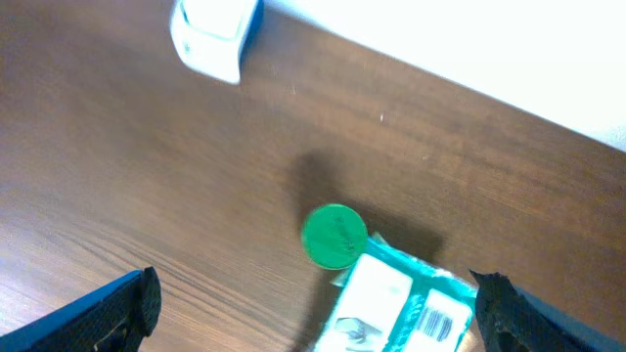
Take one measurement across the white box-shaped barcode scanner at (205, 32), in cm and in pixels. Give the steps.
True size ≈ 9.6 cm
Edge pixels: (170, 24), (244, 42)
Apparent size = √((244 − 170)² + (42 − 24)²) = 76 px
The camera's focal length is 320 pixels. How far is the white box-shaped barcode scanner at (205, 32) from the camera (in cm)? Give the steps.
Depth = focal length × true size ÷ apparent size = 320 × 9.6 ÷ 76 = 40.4 cm
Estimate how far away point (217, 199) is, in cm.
40.7
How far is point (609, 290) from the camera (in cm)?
41.7
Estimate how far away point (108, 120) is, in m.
0.421
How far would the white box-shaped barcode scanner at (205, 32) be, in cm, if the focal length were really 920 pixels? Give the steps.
Depth = focal length × true size ÷ apparent size = 920 × 9.6 ÷ 76 = 116.2 cm
